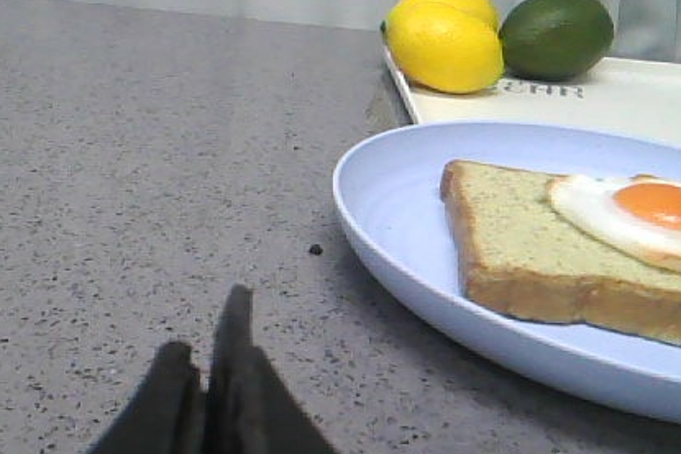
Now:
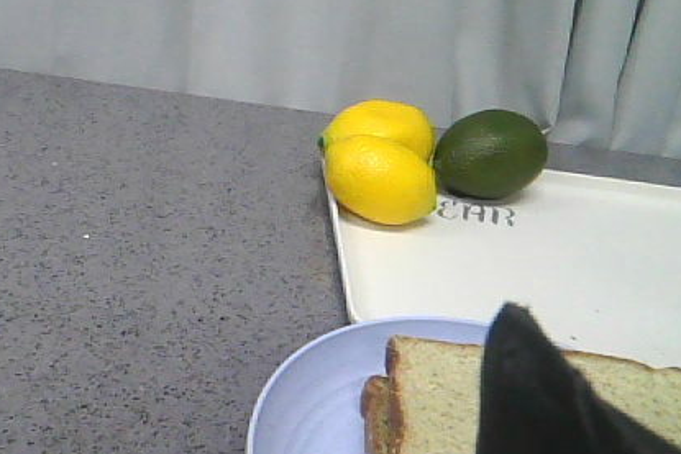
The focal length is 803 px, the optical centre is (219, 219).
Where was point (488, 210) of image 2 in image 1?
[555, 88]
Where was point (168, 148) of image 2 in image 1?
[230, 49]
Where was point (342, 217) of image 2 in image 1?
[408, 85]
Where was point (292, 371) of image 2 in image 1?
[373, 151]
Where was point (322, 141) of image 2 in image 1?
[384, 23]
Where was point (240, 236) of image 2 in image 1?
[307, 101]
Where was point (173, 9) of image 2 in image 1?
out of view
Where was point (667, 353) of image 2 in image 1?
out of view
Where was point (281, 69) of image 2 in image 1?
out of view
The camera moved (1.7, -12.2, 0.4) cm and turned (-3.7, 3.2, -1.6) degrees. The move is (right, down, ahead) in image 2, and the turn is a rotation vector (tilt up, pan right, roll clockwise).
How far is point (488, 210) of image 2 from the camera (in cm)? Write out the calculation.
Same point in image 1: (555, 88)
Lens distortion: small
Corrected for the turn = (555, 88) rotated by (3.7, -3.2, 1.6) degrees = (511, 46)
Disparity in y = 46 - 210 = -164 px
Pixels from centre = 46 - 219 = -173 px
Depth = (focal length * move down - pixels from centre * move ahead) / disparity = (803 * (-12.2) - (-173) * 0.4) / (-164) = (-9796.6 - (-69.2)) / (-164) = -9727.4 / (-164) = 59.3 cm
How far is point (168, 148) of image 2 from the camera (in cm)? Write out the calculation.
Same point in image 1: (230, 49)
Lens distortion: small
Corrected for the turn = (230, 49) rotated by (3.7, -3.2, 1.6) degrees = (190, -6)
Disparity in y = -6 - 148 = -154 px
Pixels from centre = -6 - 219 = -225 px
Depth = (focal length * move down - pixels from centre * move ahead) / disparity = (803 * (-12.2) - (-225) * 0.4) / (-154) = (-9796.6 - (-90)) / (-154) = -9706.6 / (-154) = 63.0 cm
